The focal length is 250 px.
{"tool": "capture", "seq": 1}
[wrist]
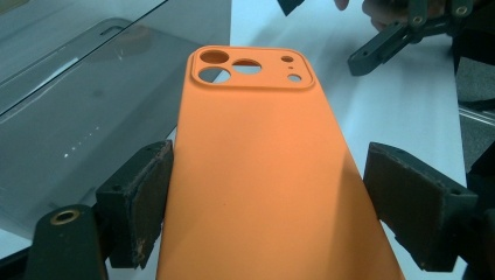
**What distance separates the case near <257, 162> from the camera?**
about 87 millimetres

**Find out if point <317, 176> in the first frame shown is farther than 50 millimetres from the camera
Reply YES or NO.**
YES

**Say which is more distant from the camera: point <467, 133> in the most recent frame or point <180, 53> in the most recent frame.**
point <467, 133> in the most recent frame

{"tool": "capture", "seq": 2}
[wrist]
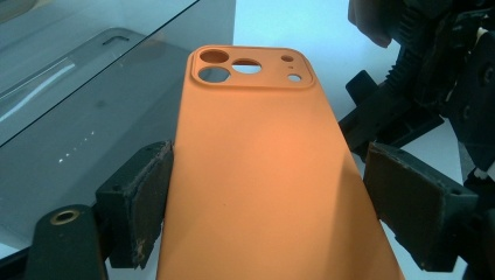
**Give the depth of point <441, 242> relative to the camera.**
about 65 millimetres

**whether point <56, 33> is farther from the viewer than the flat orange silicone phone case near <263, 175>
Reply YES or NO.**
YES

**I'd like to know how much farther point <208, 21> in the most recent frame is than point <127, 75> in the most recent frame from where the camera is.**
about 51 millimetres

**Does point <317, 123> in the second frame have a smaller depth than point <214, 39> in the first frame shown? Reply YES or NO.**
YES

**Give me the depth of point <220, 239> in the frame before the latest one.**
about 70 millimetres

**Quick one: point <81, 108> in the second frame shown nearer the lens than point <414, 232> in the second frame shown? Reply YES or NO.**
NO

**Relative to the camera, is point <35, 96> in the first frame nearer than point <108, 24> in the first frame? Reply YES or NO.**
YES

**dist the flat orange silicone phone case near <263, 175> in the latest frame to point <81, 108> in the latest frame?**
about 87 millimetres

